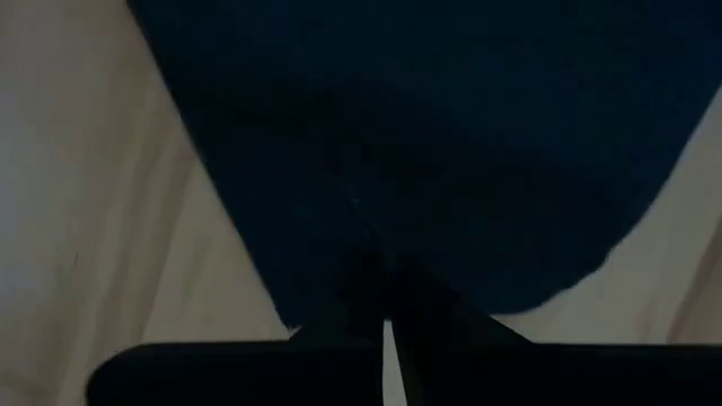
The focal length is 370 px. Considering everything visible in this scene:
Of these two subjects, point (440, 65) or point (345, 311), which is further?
point (440, 65)

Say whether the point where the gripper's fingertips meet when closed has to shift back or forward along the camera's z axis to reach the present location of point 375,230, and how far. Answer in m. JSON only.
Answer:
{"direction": "forward", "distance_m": 0.032}

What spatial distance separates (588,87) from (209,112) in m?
0.145

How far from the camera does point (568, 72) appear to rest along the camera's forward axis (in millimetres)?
139

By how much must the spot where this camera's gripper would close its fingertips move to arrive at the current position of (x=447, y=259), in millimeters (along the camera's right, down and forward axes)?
(23, 2, 36)

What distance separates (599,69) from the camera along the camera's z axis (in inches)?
5.47

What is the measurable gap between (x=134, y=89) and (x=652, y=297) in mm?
229

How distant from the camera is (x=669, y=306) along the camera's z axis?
15.4 cm

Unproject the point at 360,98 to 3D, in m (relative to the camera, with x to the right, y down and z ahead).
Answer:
(-0.001, -0.041, 0.137)

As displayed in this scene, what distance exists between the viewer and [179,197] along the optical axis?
0.473ft

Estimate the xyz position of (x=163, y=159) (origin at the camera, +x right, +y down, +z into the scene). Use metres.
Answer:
(-0.079, -0.019, 0.143)

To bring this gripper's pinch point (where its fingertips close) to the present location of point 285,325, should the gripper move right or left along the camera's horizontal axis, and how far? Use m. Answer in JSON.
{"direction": "left", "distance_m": 0.042}

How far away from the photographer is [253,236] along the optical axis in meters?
0.143

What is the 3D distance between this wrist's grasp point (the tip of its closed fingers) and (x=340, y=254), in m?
0.038

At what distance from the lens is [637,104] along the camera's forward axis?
0.464ft

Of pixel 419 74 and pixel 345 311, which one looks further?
pixel 419 74

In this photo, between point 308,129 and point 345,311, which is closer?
point 345,311

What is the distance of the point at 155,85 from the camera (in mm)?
141

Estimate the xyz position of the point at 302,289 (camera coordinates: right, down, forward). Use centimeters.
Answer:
(-2.4, 3.3, 14.5)

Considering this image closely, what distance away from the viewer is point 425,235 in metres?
0.144

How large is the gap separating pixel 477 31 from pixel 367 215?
0.267ft

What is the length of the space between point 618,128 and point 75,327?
23.3cm

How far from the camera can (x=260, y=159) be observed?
139 mm

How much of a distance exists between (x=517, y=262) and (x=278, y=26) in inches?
5.12
